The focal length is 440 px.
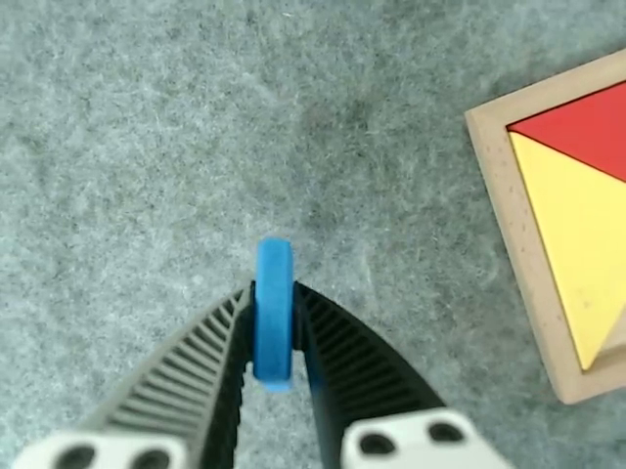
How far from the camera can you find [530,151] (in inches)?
5.93

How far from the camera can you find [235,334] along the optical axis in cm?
10.5

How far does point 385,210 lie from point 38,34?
134mm

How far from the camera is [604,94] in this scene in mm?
149

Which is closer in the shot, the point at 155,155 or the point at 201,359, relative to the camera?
the point at 201,359

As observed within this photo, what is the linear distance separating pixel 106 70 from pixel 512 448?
8.18 inches

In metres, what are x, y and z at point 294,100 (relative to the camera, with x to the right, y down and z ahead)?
(-0.003, -0.045, 0.155)

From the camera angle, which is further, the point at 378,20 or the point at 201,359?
the point at 378,20

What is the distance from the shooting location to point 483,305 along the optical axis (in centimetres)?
16.4

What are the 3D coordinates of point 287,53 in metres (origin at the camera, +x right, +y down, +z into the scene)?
(-0.005, -0.061, 0.153)

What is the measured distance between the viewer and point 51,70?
153 mm

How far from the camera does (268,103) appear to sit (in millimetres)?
155

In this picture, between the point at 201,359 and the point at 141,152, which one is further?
the point at 141,152

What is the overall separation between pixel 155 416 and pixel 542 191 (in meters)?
0.14

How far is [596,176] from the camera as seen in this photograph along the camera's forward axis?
151 mm

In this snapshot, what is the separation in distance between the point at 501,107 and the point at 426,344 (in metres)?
0.09

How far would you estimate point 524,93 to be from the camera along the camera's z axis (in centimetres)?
15.0

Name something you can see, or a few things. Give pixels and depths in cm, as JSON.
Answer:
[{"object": "tray", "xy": [509, 187], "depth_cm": 15.3}]
